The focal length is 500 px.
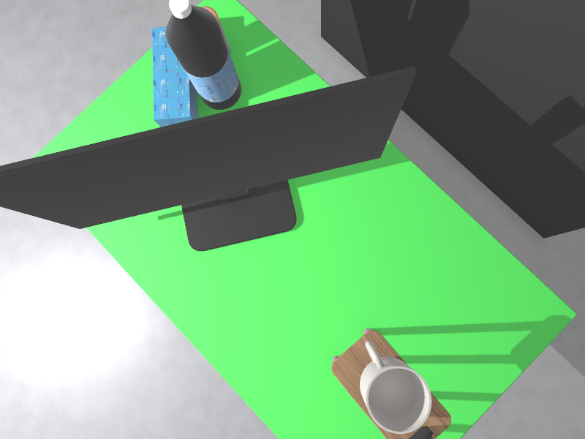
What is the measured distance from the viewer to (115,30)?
1.796 metres

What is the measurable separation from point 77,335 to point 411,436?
4.102 feet

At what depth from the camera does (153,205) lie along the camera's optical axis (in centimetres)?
87.7

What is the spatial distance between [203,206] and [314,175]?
0.758 feet

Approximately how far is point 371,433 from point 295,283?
1.014 feet

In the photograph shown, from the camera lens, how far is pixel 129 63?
69.81 inches

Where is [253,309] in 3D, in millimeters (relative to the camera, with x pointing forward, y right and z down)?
(967, -76, 174)

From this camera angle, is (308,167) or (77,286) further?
(77,286)

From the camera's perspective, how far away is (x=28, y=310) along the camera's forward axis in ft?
5.435

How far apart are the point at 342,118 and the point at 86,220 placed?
0.495 meters

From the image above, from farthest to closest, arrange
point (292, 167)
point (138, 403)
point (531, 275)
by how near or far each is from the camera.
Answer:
1. point (138, 403)
2. point (531, 275)
3. point (292, 167)

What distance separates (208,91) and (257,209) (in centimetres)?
24.4

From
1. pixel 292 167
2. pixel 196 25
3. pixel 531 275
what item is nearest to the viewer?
pixel 196 25

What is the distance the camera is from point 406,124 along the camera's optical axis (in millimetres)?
1681

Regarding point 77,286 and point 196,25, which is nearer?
point 196,25

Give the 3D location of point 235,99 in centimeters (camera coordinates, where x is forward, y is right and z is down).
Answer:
(101.8, -11.7, -24.6)

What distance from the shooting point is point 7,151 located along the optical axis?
1748mm

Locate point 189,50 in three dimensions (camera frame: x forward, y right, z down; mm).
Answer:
(796, -164, -270)

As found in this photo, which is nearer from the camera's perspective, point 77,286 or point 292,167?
point 292,167

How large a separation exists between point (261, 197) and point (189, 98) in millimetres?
238

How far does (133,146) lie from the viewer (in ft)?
1.926

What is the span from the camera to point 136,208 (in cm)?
86.4

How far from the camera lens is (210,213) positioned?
3.252ft
